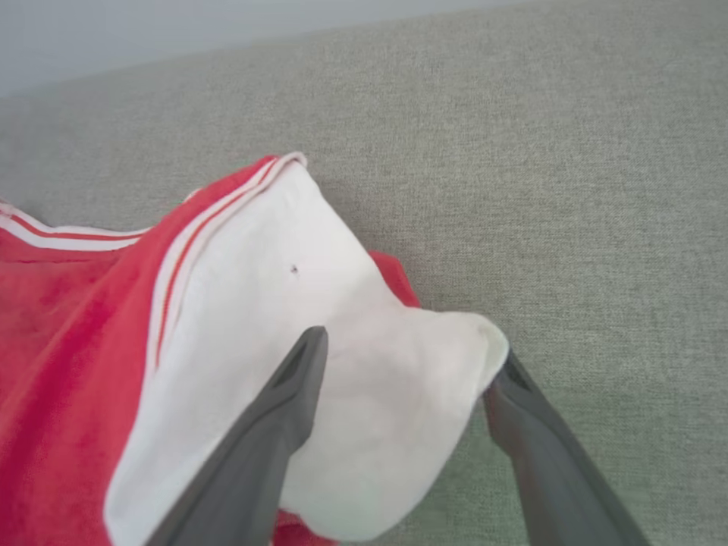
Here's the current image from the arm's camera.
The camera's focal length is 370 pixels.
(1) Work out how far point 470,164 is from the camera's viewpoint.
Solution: 18.0 cm or so.
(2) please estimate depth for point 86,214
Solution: Point 86,214 sits about 23.0 cm away.
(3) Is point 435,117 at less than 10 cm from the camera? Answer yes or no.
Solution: No.
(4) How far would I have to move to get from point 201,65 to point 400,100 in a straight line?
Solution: I'd say 16.6 cm.
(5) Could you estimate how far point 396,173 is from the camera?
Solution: About 18.7 cm.
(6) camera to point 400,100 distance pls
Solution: The camera is 21.0 cm from point 400,100.
